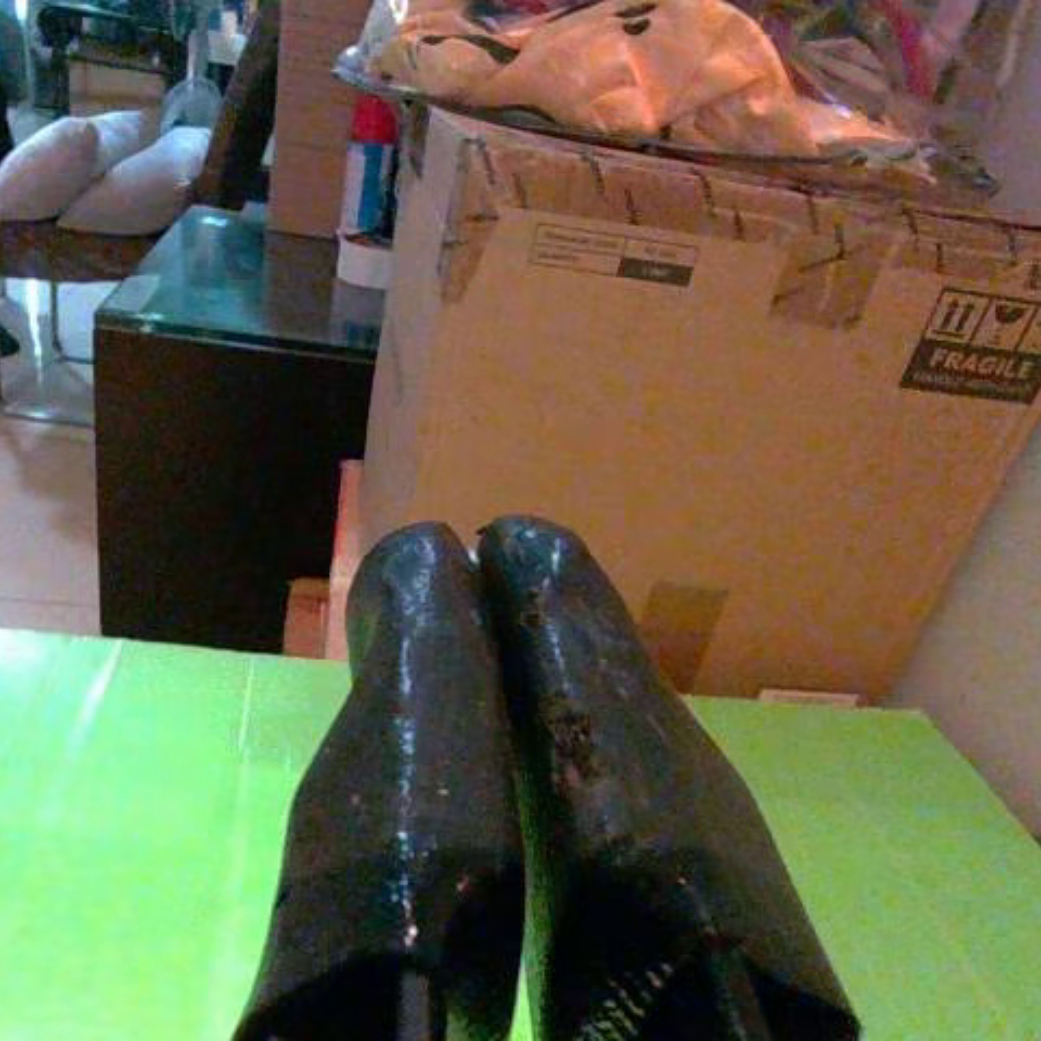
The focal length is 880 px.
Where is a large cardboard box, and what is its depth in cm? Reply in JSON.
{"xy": [770, 389], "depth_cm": 41.6}
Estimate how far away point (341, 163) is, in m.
1.075
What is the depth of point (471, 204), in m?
0.374
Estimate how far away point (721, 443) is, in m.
0.429
